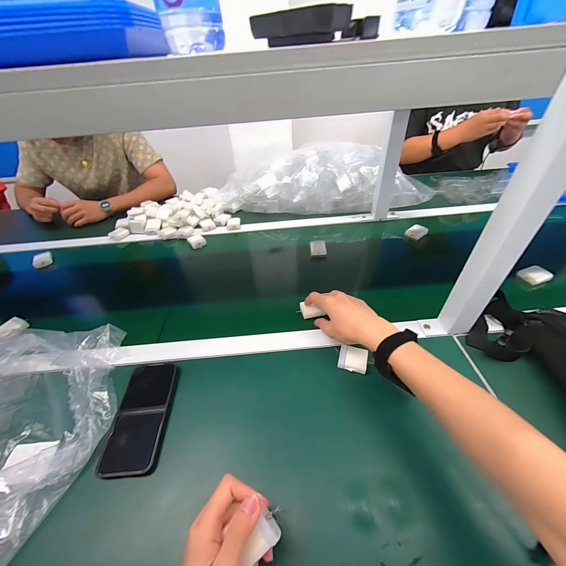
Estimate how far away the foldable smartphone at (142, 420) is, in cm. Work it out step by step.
Edge pixels: (164, 363), (121, 478)
Actual size parallel to the image plane ≈ 19.4 cm
Size in the image = √((164 − 121)² + (478 − 363)²) = 123 px
Focal length ≈ 260 px
Depth = focal length × actual size ÷ size in the image = 260 × 19.4 ÷ 123 = 41.0 cm
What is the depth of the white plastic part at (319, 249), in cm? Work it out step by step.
Edge pixels: (309, 249), (326, 249)
Actual size parallel to the image plane ≈ 4.7 cm
Size in the image = 326 − 309 = 17 px
Depth = focal length × actual size ÷ size in the image = 260 × 4.7 ÷ 17 = 71.9 cm
